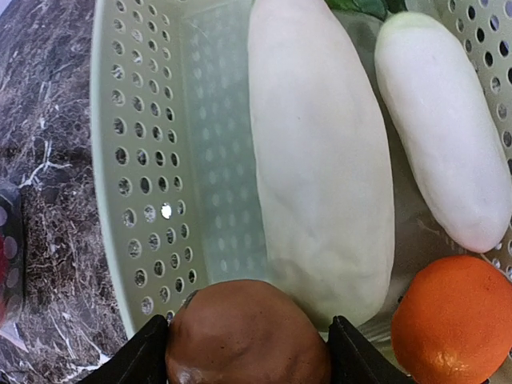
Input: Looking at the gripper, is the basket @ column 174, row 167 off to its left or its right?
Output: Left
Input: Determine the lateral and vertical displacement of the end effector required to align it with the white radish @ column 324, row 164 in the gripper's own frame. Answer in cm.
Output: 2.8 cm to the right and 5.3 cm up
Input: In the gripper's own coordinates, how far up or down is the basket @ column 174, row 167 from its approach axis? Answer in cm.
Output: 3.0 cm up
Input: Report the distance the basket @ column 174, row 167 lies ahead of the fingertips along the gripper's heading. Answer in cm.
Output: 9.3 cm
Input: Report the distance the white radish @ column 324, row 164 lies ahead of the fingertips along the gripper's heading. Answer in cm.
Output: 3.4 cm
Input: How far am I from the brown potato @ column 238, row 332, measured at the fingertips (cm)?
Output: 2.0 cm
